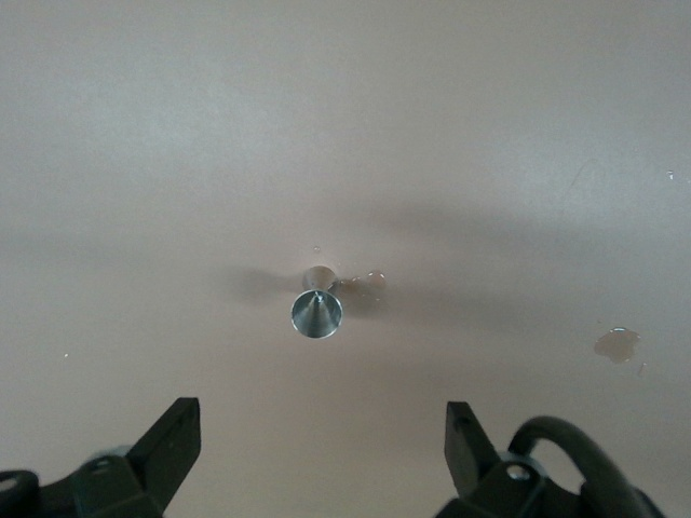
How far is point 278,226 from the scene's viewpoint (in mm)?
486

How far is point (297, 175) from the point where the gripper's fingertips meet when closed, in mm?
353

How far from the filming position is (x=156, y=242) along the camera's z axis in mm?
484

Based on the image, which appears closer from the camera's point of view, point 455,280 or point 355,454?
point 455,280

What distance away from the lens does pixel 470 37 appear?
1.474ft

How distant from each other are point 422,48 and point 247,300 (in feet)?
1.14

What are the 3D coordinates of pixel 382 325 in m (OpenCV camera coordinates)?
(0.042, 0.076, 0.517)

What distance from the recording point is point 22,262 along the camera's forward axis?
0.48m

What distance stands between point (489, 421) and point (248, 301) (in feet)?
1.15

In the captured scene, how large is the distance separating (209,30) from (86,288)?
1.068 ft

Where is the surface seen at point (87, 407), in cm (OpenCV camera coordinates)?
(-33.0, 18.2, 52.5)

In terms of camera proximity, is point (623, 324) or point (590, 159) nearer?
point (590, 159)

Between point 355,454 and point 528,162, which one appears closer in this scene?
point 528,162

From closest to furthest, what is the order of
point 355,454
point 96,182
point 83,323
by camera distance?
point 96,182
point 83,323
point 355,454

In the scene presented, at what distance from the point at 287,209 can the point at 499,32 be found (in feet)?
0.99

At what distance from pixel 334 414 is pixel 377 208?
0.885ft

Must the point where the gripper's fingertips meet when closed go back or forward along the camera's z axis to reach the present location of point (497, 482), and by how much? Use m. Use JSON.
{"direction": "back", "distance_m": 0.064}

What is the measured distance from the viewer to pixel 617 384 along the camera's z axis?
547 millimetres

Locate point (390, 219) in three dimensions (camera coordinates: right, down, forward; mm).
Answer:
(48, -51, 489)

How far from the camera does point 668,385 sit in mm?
550

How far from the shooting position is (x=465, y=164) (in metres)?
0.48

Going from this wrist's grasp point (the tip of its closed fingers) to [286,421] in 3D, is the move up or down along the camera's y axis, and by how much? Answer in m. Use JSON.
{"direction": "down", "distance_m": 0.142}

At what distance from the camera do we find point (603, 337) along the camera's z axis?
532 millimetres

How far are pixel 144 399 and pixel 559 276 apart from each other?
541 mm

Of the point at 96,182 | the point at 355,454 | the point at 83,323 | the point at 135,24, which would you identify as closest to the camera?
the point at 135,24

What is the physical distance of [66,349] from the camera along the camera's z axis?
0.51m

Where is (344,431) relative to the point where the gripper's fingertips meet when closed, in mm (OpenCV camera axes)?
(5, 157, 381)
